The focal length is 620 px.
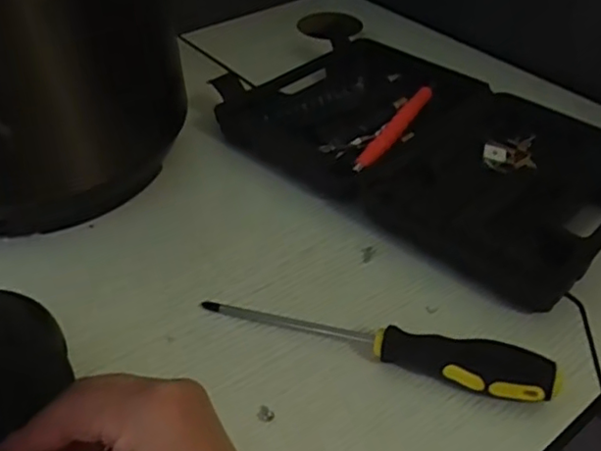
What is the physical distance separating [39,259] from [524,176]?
1.246 feet

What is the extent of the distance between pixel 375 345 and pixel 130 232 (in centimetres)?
21.5

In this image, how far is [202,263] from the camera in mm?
453

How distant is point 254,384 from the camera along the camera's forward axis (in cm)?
37.2

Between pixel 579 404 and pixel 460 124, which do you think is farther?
pixel 460 124

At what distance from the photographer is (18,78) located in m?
0.447

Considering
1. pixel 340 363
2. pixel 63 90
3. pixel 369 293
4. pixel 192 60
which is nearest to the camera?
pixel 340 363

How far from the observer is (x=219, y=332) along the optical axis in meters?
0.403

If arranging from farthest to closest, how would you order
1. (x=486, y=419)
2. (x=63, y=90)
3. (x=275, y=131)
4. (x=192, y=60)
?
(x=192, y=60)
(x=275, y=131)
(x=63, y=90)
(x=486, y=419)

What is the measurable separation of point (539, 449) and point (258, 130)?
34.9cm

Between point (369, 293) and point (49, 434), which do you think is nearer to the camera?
point (49, 434)

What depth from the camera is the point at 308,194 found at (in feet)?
1.660

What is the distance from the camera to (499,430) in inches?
13.33

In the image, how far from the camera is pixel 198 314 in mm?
415

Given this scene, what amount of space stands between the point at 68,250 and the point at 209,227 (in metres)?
0.103

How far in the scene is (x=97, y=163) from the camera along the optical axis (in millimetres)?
496

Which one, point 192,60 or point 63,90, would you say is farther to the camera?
point 192,60

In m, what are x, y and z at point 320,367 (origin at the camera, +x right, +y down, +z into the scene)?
(0.012, 0.087, 0.382)

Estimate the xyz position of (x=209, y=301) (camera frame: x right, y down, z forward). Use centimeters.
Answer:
(-6.1, 5.1, 42.2)

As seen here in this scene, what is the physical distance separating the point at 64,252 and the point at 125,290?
0.212 feet

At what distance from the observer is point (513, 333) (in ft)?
1.305

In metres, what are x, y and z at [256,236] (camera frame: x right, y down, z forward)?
(-0.033, 0.009, 0.472)

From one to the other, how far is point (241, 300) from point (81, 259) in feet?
0.418
